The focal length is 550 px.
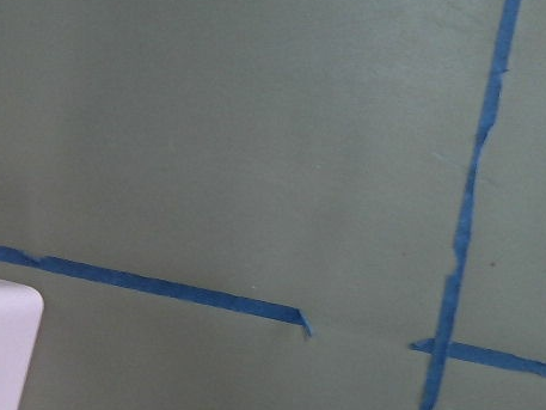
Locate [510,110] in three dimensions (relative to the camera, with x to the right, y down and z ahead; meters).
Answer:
(0.152, -0.060, 0.368)

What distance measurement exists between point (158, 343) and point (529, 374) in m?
0.23

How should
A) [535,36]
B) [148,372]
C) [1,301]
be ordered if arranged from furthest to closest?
[535,36], [148,372], [1,301]

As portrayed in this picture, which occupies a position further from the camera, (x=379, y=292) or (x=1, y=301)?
(x=379, y=292)

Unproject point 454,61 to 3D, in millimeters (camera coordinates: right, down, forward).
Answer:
(117, -92, 370)

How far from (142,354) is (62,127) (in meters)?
0.16

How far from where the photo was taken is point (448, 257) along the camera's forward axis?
1.173 feet

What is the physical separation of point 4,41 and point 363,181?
257 millimetres

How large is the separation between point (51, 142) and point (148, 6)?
4.37 inches

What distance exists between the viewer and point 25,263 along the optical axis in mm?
351

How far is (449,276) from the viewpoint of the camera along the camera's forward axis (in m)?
0.36

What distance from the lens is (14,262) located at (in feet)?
1.15

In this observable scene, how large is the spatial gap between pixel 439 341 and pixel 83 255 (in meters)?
0.23

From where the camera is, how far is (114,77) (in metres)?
0.36

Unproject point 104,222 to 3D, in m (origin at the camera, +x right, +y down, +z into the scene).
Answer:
(-0.110, 0.012, 0.355)

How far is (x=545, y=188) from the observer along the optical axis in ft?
1.19

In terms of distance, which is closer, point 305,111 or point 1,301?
point 1,301

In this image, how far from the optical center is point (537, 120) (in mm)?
368

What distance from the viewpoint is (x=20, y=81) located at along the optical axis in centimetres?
36.2

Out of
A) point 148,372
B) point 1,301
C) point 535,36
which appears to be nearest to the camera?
point 1,301

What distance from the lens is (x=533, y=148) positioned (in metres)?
0.37

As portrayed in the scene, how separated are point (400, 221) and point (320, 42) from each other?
128 millimetres
